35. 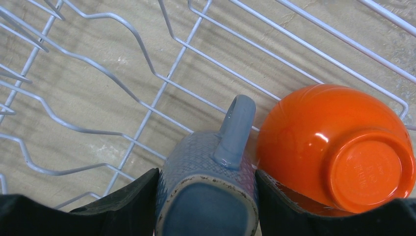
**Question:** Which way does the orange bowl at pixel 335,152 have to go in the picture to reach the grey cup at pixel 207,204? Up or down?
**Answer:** down

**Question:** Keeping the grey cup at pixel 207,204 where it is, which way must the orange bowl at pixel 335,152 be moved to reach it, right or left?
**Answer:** left

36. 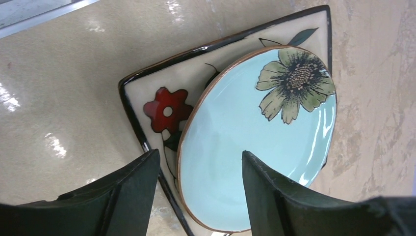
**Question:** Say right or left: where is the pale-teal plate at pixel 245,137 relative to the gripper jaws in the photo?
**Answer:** right

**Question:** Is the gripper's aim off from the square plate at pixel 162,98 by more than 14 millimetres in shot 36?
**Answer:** yep

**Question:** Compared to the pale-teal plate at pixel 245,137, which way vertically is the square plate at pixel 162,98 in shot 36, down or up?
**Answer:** up

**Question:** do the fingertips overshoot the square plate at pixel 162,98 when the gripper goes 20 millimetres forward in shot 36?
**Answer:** nope

